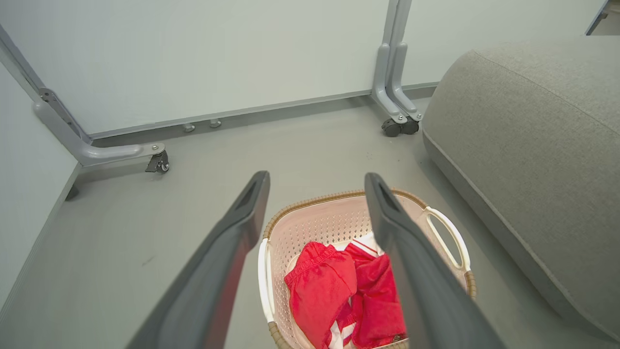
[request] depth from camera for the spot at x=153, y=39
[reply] 58.3 cm.
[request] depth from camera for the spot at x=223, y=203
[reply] 61.2 cm.
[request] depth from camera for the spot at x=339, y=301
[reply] 34.8 cm.
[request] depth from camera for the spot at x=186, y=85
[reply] 68.2 cm.
